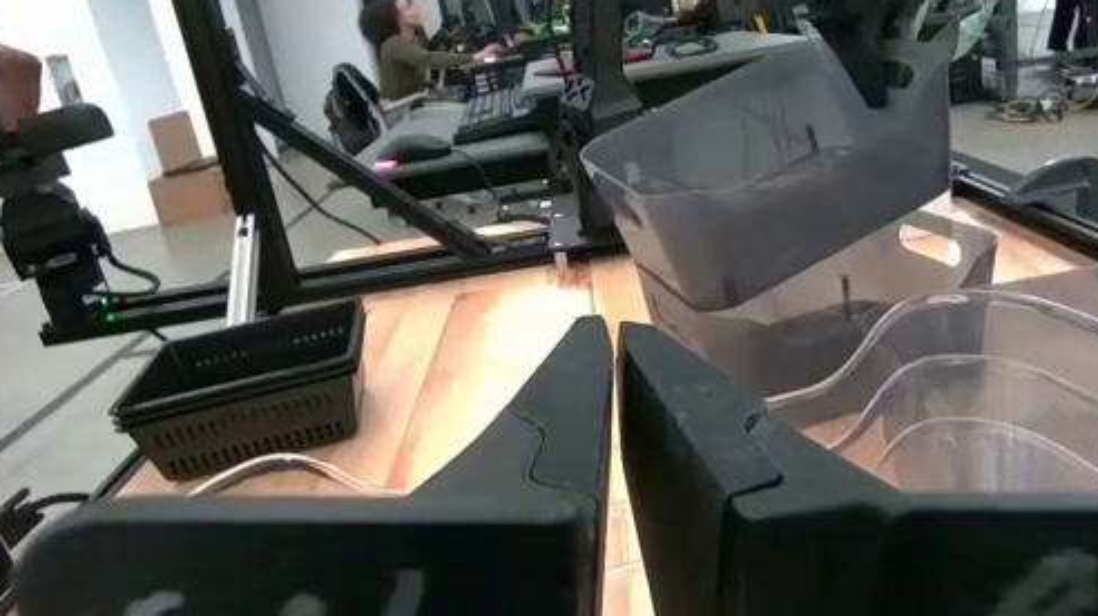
Wider than 80 millimeters? I mean the basket located at 246,391.
A. Yes
B. No
A. Yes
What's the z-distance of the basket located at 246,391 from the camera?
A. 474 millimeters
B. 3776 millimeters
C. 1890 millimeters
D. 946 millimeters
A. 474 millimeters
